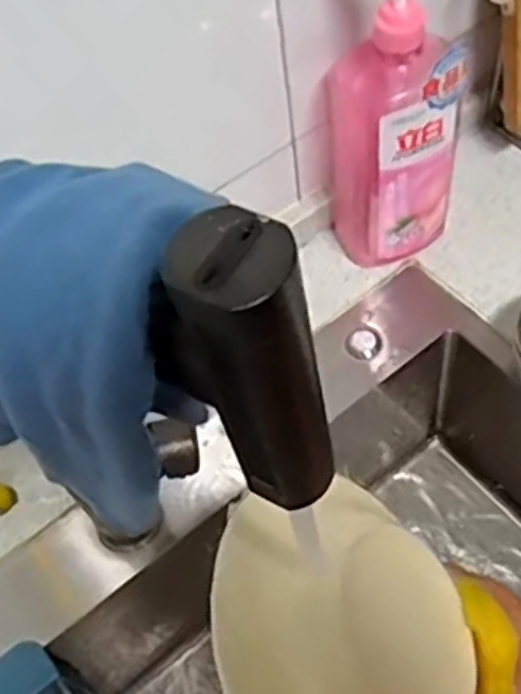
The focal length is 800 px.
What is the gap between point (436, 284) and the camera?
69.9 cm

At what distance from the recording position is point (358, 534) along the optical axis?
1.424ft

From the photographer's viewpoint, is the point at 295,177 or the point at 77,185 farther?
the point at 295,177

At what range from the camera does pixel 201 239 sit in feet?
0.68

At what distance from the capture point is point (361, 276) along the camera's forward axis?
71.2 cm

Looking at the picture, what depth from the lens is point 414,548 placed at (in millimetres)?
459

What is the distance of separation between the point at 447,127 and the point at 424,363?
0.20 meters

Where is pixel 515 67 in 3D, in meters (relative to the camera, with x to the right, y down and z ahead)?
(0.218, -0.238, 0.680)

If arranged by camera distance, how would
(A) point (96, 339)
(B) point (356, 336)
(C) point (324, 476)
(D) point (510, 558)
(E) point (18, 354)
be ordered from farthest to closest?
(D) point (510, 558) → (B) point (356, 336) → (C) point (324, 476) → (E) point (18, 354) → (A) point (96, 339)

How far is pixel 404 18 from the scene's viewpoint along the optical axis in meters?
0.54

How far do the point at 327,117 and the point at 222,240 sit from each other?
0.46m

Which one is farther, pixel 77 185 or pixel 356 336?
pixel 356 336

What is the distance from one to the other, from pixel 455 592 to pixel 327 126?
1.211 ft

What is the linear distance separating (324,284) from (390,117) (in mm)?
178

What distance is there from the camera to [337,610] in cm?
39.9

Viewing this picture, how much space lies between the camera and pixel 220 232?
0.21 metres

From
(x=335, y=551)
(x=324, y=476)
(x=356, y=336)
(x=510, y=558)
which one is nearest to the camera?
(x=324, y=476)

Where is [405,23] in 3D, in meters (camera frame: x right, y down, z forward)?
(0.098, -0.216, 0.540)

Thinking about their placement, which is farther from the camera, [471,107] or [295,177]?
[471,107]

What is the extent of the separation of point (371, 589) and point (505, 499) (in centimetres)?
39.7

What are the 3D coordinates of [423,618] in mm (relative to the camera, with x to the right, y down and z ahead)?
(90, 149, 432)

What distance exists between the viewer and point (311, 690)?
14.88 inches

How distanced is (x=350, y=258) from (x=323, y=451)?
44.4 cm
